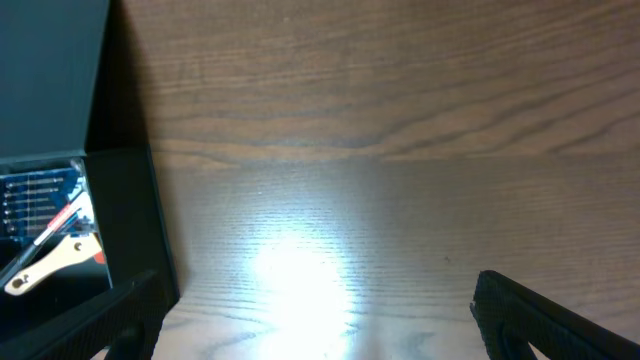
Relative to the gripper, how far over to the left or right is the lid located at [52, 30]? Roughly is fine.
Left 10 inches

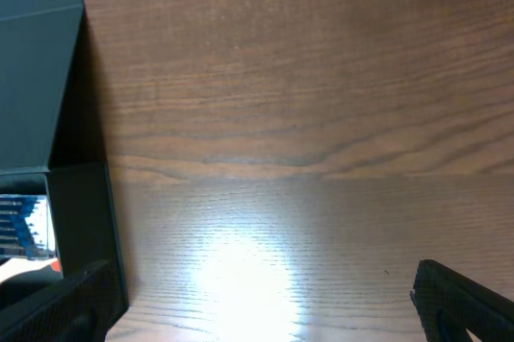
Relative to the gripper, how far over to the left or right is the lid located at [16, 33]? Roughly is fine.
Left 10 inches

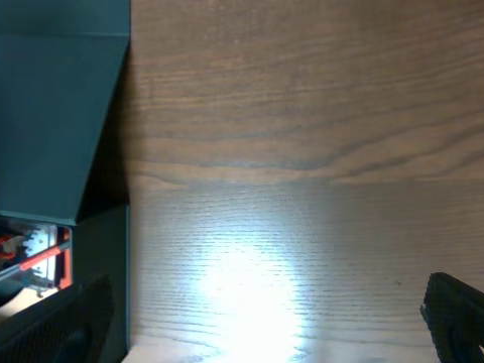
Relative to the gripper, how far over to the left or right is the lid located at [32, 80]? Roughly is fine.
Left 9 inches

